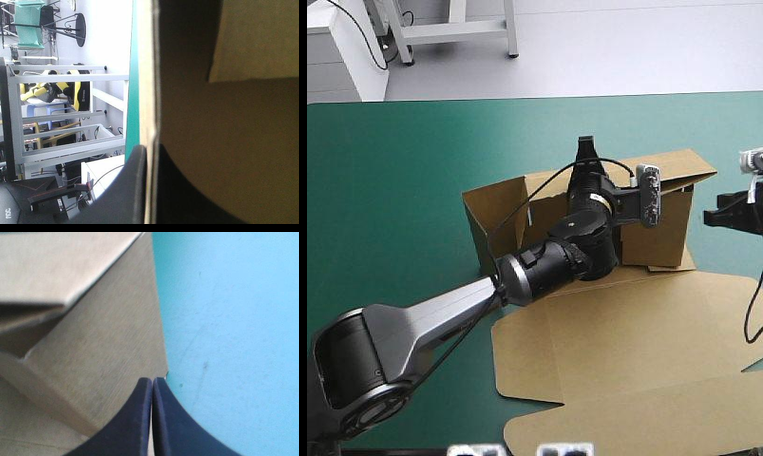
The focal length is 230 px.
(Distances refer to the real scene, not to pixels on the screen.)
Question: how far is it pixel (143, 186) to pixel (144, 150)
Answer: 0.027 metres.

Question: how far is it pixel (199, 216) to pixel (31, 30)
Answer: 3.942 metres.

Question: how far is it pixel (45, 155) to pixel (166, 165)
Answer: 2.136 metres.

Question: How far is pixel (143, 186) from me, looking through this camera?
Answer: 0.082 metres.

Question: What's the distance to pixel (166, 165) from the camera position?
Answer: 0.092 metres.

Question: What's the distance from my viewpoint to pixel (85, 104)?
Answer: 3.617 metres.

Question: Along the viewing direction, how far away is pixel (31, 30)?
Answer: 3.442 metres.

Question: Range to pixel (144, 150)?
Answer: 0.108 metres.

